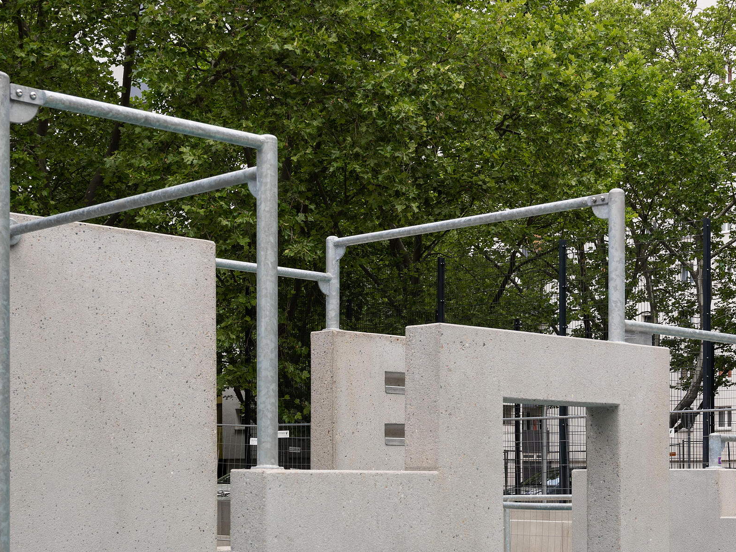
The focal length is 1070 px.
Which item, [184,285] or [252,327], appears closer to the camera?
[184,285]

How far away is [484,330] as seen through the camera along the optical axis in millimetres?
5052

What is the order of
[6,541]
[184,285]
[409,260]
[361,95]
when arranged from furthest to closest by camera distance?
[409,260] > [361,95] > [184,285] > [6,541]

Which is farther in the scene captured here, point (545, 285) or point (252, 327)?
point (545, 285)

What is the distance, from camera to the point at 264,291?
373cm

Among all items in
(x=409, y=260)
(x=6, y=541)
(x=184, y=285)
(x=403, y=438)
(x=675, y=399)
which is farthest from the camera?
(x=675, y=399)

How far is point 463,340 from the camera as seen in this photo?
497 cm

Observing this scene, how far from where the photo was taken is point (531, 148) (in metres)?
19.1

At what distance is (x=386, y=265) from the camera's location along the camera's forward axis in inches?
859

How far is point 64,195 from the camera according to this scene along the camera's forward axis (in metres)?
19.5

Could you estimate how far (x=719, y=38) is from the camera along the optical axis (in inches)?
1383

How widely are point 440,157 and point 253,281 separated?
3783 millimetres

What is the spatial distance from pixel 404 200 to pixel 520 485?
18.1 ft

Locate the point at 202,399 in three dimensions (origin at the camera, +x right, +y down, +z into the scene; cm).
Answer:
(-83, 62, 540)

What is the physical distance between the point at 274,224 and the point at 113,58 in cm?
1568

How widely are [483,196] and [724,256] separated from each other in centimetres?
1304

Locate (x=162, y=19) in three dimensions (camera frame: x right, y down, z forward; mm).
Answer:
(-3200, -4000, 16853)

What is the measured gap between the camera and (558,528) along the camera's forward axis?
44.1 feet

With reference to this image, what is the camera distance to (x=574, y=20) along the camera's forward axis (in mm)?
21755

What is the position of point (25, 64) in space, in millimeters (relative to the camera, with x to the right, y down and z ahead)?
(-5260, -3256, 16703)

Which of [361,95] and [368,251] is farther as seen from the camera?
[368,251]

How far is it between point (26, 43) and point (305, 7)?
431 cm

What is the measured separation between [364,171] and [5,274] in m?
14.2
